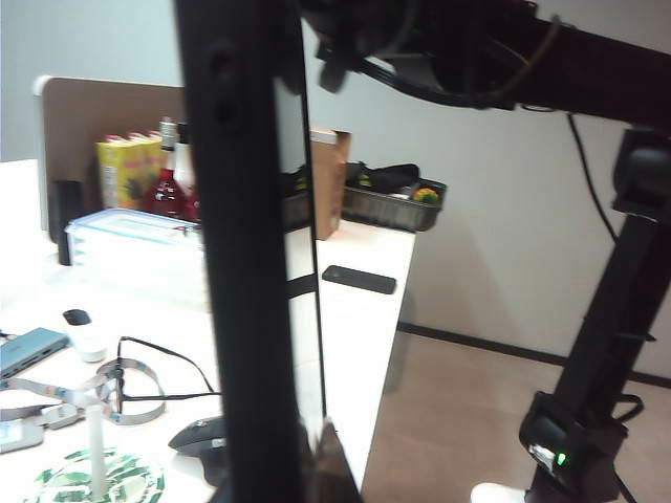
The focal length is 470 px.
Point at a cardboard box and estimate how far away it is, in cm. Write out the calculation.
Pixel: (329, 146)
Endpoints: (330, 130), (330, 234)
Size in pixels = 234 - 130 = 104 px
Real size ≈ 29.6 cm
Depth = focal length * real size / size in pixels = 470 * 29.6 / 104 = 133.8 cm
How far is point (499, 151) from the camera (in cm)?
211.1
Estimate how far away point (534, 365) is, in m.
2.343
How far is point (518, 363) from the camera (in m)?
2.342
